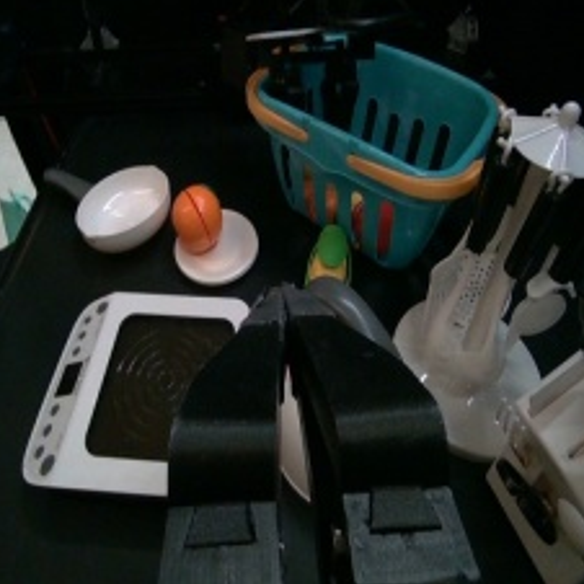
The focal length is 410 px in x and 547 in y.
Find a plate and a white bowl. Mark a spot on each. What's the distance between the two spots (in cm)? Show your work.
Plate: at (233, 249), depth: about 53.2 cm
White bowl: at (125, 205), depth: about 61.6 cm
Difference across the image: about 17.9 cm
Depth difference = 61.6 - 53.2 = 8.4 cm
Total distance = sqrt(difference across the image^2 + depth difference^2) = sqrt(17.9^2 + 8.4^2) = 19.8 cm
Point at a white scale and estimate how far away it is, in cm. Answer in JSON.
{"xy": [156, 370], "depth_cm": 41.3}
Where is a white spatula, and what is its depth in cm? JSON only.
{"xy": [487, 267], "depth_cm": 30.4}
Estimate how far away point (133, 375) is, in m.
0.410
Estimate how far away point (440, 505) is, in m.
0.072
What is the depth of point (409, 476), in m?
0.072
